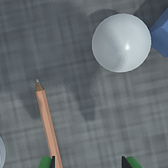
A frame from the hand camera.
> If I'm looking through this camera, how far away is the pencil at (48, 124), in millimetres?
168 mm.
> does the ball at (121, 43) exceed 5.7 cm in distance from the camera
Yes.
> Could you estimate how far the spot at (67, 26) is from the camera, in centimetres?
17.4 cm.
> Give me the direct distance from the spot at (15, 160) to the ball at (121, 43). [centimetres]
13.2 cm.
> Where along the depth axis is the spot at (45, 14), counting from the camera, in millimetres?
173 mm.
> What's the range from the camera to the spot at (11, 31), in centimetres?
17.2 cm.
